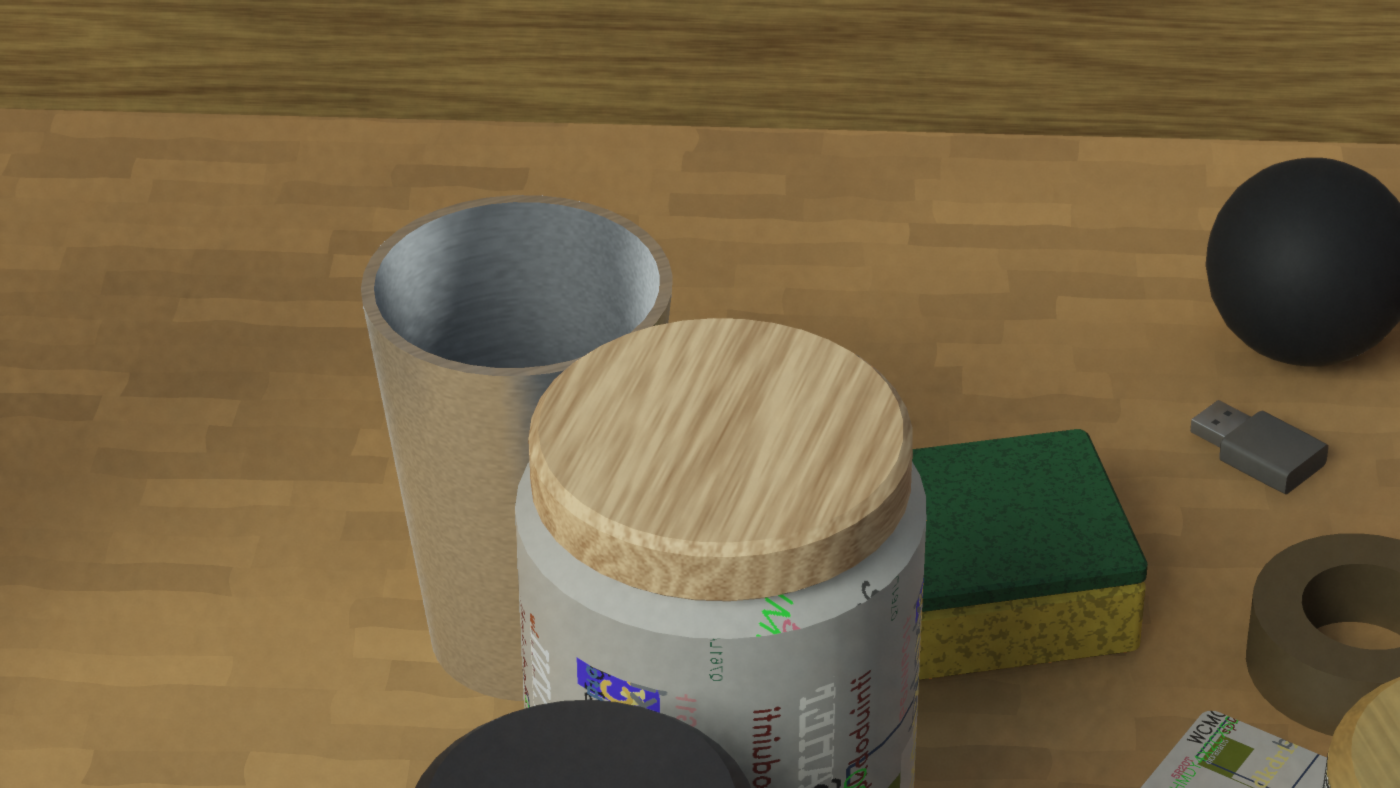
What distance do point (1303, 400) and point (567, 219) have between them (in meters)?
0.230

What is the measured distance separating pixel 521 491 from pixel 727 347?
2.06 inches

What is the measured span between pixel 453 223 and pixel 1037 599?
168mm

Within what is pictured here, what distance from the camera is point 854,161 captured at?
1042 millimetres

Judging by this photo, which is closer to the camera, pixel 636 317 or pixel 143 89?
pixel 636 317

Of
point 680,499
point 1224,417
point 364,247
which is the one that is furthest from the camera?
point 364,247

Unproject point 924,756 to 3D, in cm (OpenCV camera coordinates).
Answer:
(5.4, 8.7, 83.8)

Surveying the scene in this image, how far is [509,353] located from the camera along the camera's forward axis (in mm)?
856

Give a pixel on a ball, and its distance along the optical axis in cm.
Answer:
(1307, 262), 92.3 cm

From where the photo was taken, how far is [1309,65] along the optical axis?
1.266 meters

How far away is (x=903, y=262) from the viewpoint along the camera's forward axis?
100.1cm

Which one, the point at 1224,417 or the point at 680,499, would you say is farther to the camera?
the point at 1224,417

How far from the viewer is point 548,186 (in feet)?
3.388

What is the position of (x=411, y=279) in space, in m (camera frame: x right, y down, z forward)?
(-0.068, -0.027, 0.830)

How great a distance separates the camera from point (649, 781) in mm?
656

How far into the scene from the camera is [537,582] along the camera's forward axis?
0.705m

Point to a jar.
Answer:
(730,548)

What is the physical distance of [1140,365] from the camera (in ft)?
3.155
